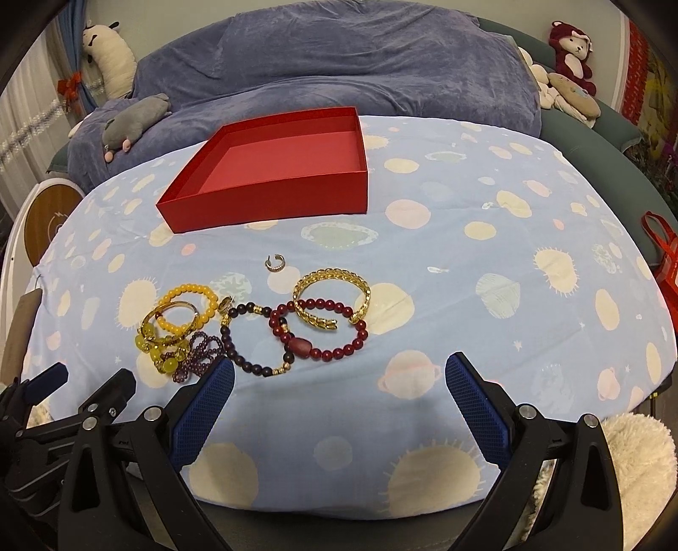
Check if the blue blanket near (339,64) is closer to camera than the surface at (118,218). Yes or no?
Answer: no
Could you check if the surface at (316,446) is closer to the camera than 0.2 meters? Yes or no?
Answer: yes
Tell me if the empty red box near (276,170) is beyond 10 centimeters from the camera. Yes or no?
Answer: yes
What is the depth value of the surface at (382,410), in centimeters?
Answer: Estimated at 15.4 centimeters.
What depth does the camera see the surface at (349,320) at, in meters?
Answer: Estimated at 0.191 meters.
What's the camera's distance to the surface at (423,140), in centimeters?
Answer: The depth is 37.6 centimeters.
